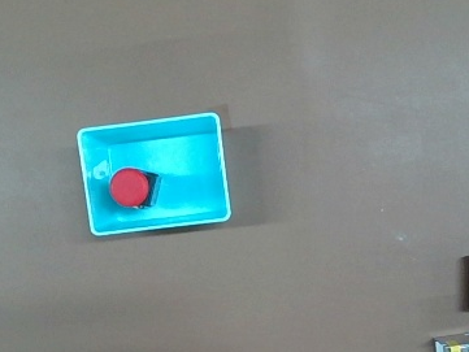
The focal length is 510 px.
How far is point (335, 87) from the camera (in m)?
0.557
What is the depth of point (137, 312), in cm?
58.9
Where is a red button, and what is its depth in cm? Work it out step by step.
Pixel: (130, 183)
Endpoints: (109, 187), (148, 187)
Apparent size = 148 - 109 = 39 px
Actual size ~ 3.8 cm
Distance = focal length * actual size / apparent size = 510 * 3.8 / 39 = 49.7 cm
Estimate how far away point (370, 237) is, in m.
0.573
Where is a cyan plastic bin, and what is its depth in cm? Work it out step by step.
Pixel: (173, 148)
Endpoints: (85, 183), (223, 166)
Apparent size = sqrt((223 - 85)**2 + (183 - 166)**2) = 139 px
Actual size ~ 15.1 cm
Distance = focal length * actual size / apparent size = 510 * 15.1 / 139 = 55.4 cm
